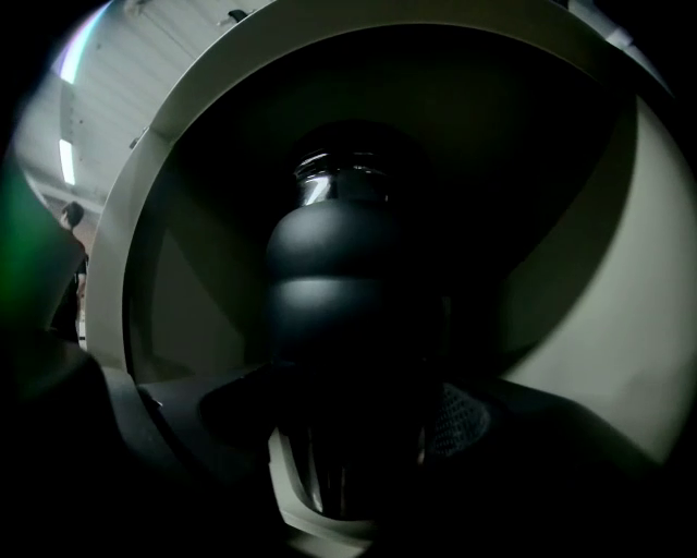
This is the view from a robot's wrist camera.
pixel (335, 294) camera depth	7.0 centimeters.
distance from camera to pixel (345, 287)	6.9 centimeters.
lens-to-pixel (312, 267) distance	7.2 centimeters.
